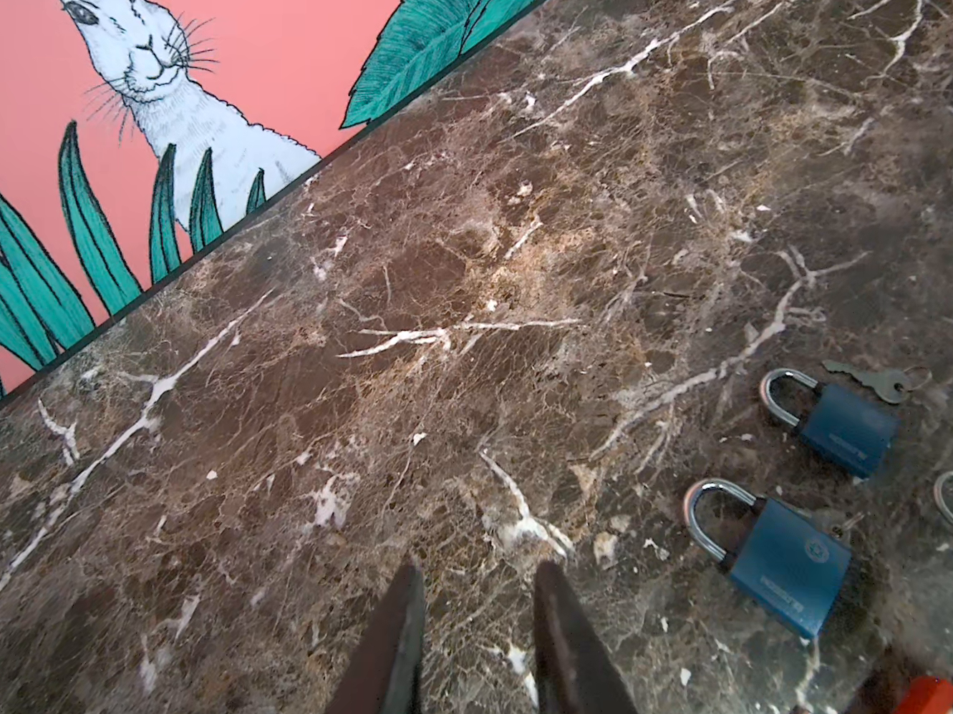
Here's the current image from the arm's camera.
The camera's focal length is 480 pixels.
Gripper shoves the blue padlock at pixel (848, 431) sideways, camera view: which way does it go, left or right? Right.
Reading the photo right to left like a line of Arabic text, do you come to the blue padlock before or after the photo's centre? Before.
